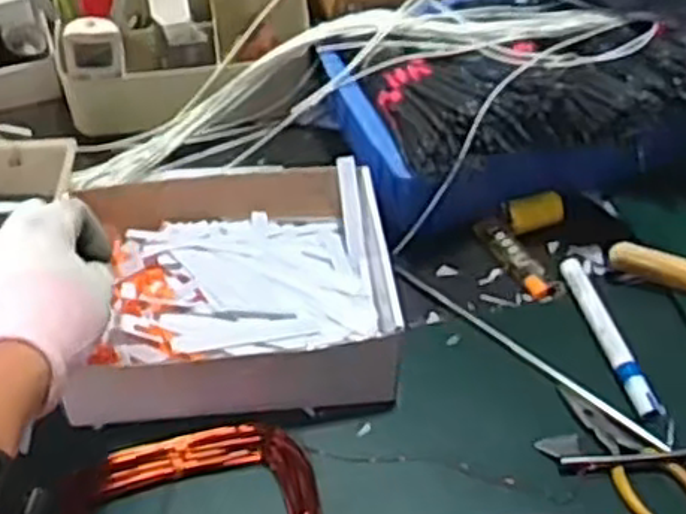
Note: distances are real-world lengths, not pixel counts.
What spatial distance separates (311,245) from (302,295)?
5.1 centimetres

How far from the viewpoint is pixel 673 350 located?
28.14 inches

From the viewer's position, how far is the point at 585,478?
25.52 inches

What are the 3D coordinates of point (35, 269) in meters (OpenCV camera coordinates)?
(-0.174, 0.007, 0.508)

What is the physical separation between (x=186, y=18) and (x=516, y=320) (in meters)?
0.404

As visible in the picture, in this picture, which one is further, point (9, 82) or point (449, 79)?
point (9, 82)

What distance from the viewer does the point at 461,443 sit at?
2.206 ft

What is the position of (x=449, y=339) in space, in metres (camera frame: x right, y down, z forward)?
(0.080, 0.065, 0.728)

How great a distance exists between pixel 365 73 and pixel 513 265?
204 millimetres

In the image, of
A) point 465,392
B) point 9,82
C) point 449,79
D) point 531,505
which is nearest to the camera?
point 531,505

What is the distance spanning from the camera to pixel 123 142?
33.74 inches

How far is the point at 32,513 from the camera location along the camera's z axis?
1.535ft

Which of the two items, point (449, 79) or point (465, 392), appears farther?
point (449, 79)

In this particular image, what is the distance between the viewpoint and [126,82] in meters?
0.843

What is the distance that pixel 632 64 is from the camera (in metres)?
0.787

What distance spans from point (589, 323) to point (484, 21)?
0.885 ft

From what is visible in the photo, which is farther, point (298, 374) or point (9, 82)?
point (9, 82)

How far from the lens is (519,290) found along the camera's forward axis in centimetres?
76.8

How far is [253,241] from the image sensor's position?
73.1 cm

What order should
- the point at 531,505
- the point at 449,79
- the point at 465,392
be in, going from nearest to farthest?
the point at 531,505 < the point at 465,392 < the point at 449,79

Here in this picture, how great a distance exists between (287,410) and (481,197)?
0.775 ft

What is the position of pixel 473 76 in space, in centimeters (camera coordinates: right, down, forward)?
(10.2, -14.4, 77.3)

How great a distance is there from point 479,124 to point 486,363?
0.599 ft
